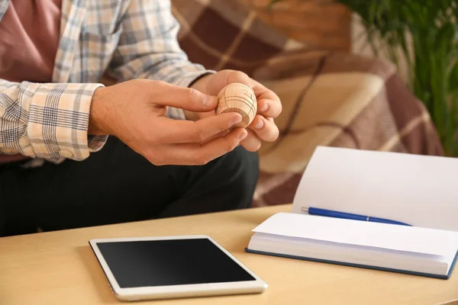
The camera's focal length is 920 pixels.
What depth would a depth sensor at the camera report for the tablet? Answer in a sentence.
The estimated depth of the tablet from the camera is 106cm.
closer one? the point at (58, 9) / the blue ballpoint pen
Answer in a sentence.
The nearer to the camera, of the point at (58, 9) and the blue ballpoint pen, is the blue ballpoint pen.
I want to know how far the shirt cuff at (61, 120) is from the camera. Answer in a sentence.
Judging by eye, the shirt cuff at (61, 120) is 124cm from the camera.
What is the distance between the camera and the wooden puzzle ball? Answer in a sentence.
In this image, the depth of the wooden puzzle ball is roughly 116cm.
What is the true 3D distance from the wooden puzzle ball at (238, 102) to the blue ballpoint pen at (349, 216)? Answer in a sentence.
Measured point to point, the wooden puzzle ball at (238, 102) and the blue ballpoint pen at (349, 216) are 25cm apart.
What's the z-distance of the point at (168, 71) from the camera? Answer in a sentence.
In this image, the depth of the point at (168, 71) is roughly 159cm.
